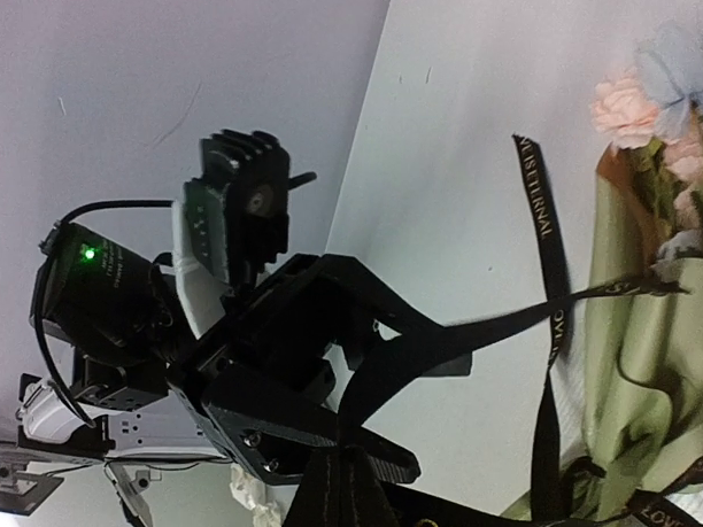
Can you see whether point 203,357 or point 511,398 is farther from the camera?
point 511,398
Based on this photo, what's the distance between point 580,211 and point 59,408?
49.5 cm
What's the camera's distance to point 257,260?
15.8 cm
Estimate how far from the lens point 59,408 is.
28.8 cm
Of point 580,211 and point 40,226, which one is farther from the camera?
point 40,226
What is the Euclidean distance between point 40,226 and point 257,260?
53.1 cm
